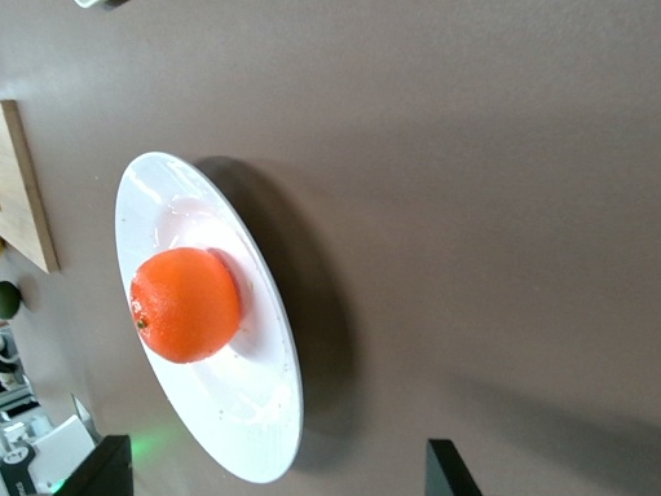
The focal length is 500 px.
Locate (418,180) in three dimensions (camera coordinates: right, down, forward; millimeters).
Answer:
(36, -27, 205)

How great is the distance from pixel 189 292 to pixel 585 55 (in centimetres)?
23.2

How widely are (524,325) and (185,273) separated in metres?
0.20

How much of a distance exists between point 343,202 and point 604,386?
13.1 centimetres

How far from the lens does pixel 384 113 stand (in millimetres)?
209

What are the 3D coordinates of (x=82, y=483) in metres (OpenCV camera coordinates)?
(-0.060, 0.057, 0.116)

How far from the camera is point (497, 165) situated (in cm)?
17.9

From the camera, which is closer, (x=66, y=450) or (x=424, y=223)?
(x=424, y=223)

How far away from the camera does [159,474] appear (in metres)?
0.63

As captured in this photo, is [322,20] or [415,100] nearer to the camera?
[415,100]

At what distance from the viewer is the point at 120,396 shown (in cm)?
65.9

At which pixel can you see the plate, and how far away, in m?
(216, 396), 0.375 m

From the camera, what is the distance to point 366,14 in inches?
7.96

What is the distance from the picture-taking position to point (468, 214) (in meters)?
0.19

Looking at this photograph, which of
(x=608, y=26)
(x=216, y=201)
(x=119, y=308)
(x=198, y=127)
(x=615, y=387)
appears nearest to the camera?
(x=608, y=26)

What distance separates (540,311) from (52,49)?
1.639 feet

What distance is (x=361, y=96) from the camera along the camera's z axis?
0.21 m

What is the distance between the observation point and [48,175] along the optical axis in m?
0.61
